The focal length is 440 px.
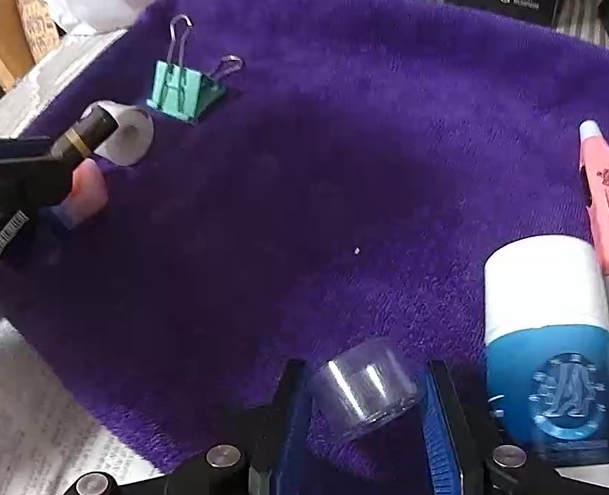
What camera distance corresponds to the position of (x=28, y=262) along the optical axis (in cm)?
18.9

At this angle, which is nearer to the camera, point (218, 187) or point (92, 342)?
point (92, 342)

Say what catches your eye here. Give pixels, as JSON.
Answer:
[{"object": "clear plastic cap", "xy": [363, 389]}]

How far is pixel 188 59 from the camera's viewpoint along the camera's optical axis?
0.810ft

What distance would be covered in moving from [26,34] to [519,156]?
0.872 meters

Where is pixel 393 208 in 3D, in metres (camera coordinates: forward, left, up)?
(0.160, -0.033, 0.015)

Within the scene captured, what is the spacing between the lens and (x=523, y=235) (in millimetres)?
141

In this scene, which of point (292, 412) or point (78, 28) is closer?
point (292, 412)

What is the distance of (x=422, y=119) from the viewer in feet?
0.591

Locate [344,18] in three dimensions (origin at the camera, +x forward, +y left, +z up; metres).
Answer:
(0.201, -0.017, 0.117)

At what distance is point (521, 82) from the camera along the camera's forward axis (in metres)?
0.168

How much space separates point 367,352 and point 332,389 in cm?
1.4

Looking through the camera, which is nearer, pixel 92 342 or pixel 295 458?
pixel 295 458

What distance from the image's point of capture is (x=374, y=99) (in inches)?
7.60

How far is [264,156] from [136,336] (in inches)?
3.64

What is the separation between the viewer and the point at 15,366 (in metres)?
0.173

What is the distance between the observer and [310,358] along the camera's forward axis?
0.138 m

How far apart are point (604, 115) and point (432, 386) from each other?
0.141 metres
